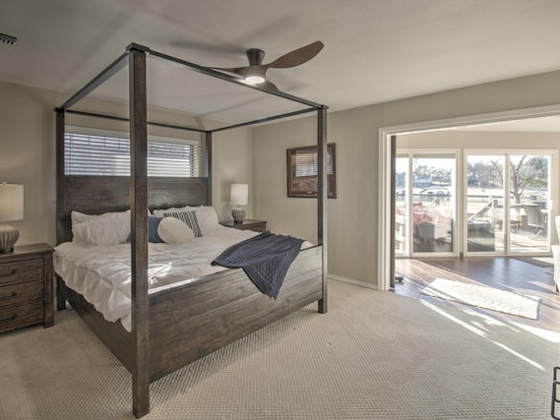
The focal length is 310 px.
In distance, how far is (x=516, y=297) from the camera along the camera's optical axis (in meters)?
3.82

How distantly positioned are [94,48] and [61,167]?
151 cm

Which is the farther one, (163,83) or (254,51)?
(163,83)

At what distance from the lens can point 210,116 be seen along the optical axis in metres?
4.68

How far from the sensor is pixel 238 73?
7.73ft

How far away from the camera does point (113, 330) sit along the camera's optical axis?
83.2 inches

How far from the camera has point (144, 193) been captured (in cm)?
181

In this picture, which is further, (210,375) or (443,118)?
(443,118)

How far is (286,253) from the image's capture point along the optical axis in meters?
2.90

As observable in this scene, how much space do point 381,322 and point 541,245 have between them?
5.03 m

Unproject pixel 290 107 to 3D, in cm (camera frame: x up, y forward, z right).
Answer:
(140, 431, 14)

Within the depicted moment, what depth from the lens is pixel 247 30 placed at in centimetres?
211

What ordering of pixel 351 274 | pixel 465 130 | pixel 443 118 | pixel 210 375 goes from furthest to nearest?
pixel 465 130 > pixel 351 274 > pixel 443 118 > pixel 210 375

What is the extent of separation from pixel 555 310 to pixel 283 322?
2.91 meters

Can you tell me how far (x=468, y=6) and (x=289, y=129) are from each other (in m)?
3.29

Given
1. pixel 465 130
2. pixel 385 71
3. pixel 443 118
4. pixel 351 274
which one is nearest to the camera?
pixel 385 71

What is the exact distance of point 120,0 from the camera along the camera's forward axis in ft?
5.75

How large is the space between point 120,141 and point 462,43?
363 centimetres

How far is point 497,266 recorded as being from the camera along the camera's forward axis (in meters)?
5.33

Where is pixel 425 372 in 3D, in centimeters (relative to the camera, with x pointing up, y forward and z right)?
(-118, 231, 106)

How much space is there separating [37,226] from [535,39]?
4707 mm

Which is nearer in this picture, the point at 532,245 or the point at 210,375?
the point at 210,375

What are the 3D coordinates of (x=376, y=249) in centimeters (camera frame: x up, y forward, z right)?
(-52, 417, 126)
